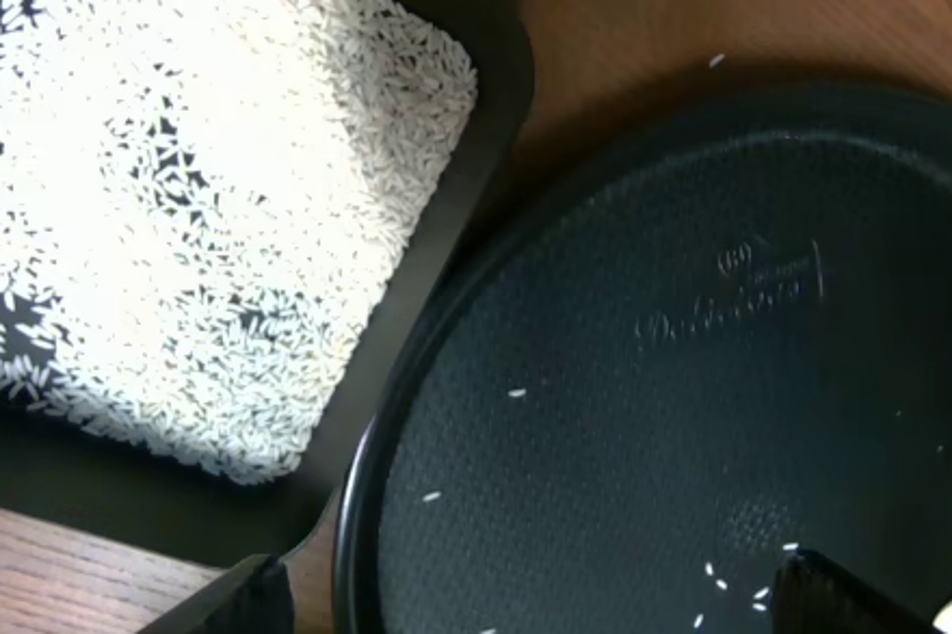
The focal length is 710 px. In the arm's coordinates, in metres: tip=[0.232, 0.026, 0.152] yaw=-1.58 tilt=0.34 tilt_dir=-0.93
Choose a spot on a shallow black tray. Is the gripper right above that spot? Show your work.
Shallow black tray: at (100, 481)
Going straight down, the gripper lands at: (411, 330)
Gap right in the picture ≈ -0.097 m
Gap up in the picture ≈ -0.040 m
Picture right, in the arm's axes = (cos(yaw), sin(yaw)) = (cos(-1.58), sin(-1.58)) = (-0.009, -1.000)
Picture up, in the arm's axes = (-sin(yaw), cos(yaw)) = (1.000, -0.009)
Move = gap right × picture right + gap up × picture up = -0.097 × (-0.009, -1.000) + (-0.040) × (1.000, -0.009) = (-0.039, 0.097) m
Goal = tip + move = (0.232, 0.026) + (-0.039, 0.097) = (0.193, 0.123) m
Distance to move = √((-0.039)² + 0.097²) = 0.105 m
Lined up (within 0.02 m)? 0.105 ≥ 0.02, so no
